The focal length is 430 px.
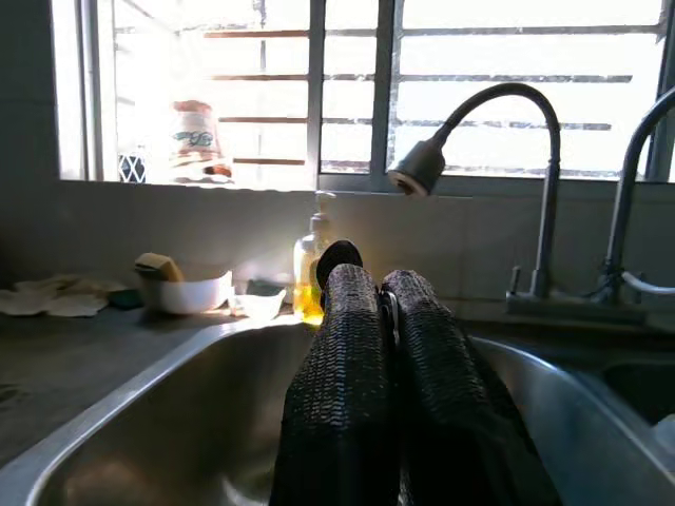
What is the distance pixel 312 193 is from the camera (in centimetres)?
69.5

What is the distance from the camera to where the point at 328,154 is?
2.545 feet

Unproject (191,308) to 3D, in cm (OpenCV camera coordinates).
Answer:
(-22.2, 8.9, 63.4)

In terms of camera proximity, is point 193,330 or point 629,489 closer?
point 629,489

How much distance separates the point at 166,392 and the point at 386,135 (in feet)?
1.705

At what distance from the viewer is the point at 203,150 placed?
3.250ft

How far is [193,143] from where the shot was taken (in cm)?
98.2

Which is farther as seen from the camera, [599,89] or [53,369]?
[599,89]

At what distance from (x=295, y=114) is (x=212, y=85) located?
7.92 inches

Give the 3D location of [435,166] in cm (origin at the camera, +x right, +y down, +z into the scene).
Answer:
(9.5, -8.3, 42.9)

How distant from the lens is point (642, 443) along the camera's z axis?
36.6 cm

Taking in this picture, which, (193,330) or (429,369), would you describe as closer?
(429,369)

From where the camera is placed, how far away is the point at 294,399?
2.41 inches

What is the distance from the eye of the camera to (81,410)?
0.366 meters

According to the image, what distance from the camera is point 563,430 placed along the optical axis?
0.477m

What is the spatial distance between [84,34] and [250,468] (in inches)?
32.68

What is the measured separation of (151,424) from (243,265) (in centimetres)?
34.7
